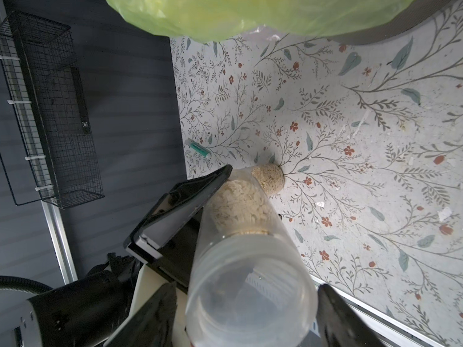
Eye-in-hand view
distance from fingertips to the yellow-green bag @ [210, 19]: 11.8 centimetres
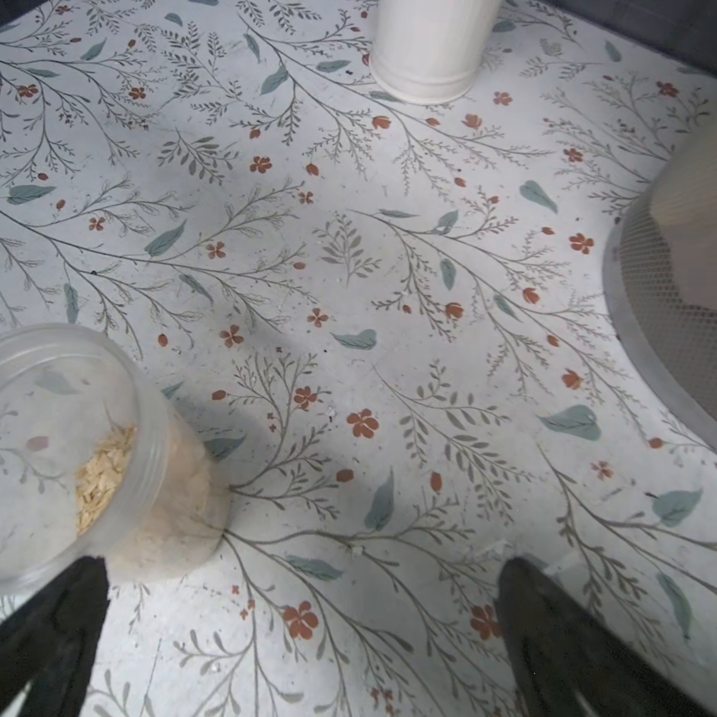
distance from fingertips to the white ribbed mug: 33.7 centimetres
